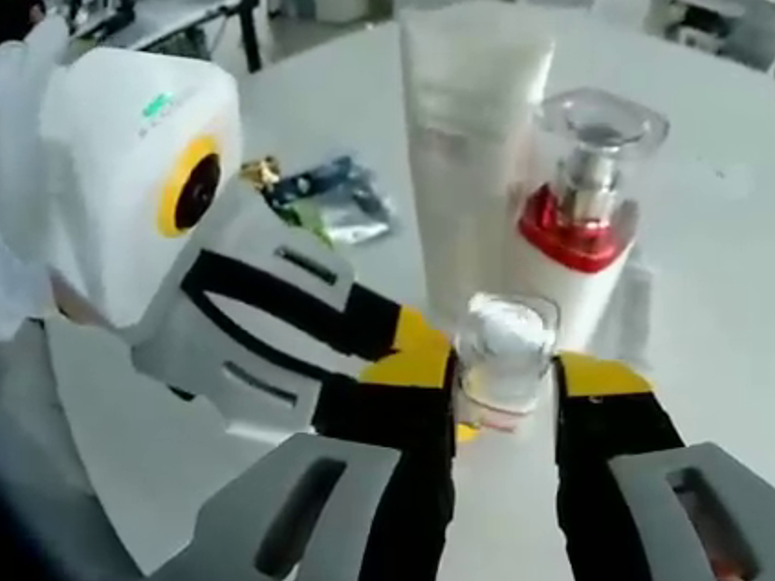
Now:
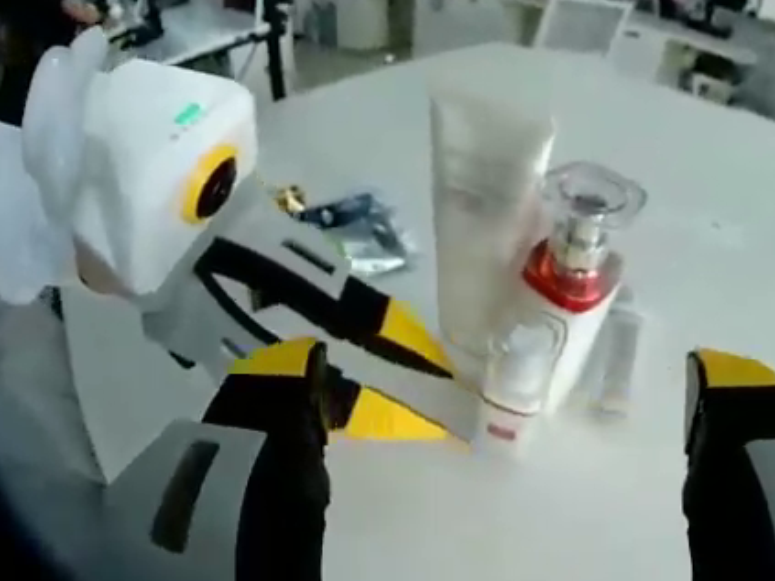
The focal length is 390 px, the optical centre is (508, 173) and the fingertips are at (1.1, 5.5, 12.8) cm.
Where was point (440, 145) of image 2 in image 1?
[413, 80]
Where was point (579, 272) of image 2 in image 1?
[590, 221]
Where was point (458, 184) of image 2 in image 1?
[437, 123]
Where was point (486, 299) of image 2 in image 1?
[476, 259]
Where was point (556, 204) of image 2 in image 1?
[560, 136]
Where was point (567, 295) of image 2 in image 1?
[575, 252]
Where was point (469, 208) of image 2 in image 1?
[451, 151]
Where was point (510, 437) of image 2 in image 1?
[509, 430]
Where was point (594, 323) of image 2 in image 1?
[609, 281]
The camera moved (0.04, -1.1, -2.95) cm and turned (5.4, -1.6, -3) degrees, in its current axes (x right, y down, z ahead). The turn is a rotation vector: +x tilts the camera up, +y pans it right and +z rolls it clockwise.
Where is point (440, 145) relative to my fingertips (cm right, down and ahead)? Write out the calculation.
In image 1: (413, 80)
Lens distortion: too large to triangulate
Estimated depth ≈ 17.3 cm
Right of the camera = (x − centre x) × depth / focal length = (440 − 508) × 17.3 / 390 = -3.0 cm
Down from the camera = (y − centre y) × depth / focal length = (145 − 173) × 17.3 / 390 = -1.2 cm
Offset = (right, down, depth) − fingertips = (-3.0, -1.2, 17.3) − (1.1, 5.5, 12.8) = (-4.1, -6.7, 4.5) cm
If I closed now, would that point be between the fingertips? no
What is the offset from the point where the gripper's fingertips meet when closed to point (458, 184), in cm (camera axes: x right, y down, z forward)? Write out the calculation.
In image 1: (437, 123)
Lens distortion: small
Corrected for the turn = (437, 123) rotated by (-5.4, 1.6, 3) degrees = (450, 157)
Shift in y = 157 − 184 = -27 px
Pixels from centre = 157 − 173 = -16 px
Depth = (focal length × move down − pixels from centre × move ahead) / shift = (390 × (-1.1) − (-16) × (-2.95)) / (-27) = (-429 − 47.2) / (-27) = -476.2 / (-27) = 17.6 cm
Right of the camera = (x − centre x) × depth / focal length = (458 − 508) × 17.6 / 390 = -2.3 cm
Down from the camera = (y − centre y) × depth / focal length = (184 − 173) × 17.6 / 390 = 0.5 cm
Offset = (right, down, depth) − fingertips = (-2.3, 0.5, 17.6) − (1.1, 5.5, 12.8) = (-3.4, -5.0, 4.8) cm
If I closed now, would that point be between the fingertips? no
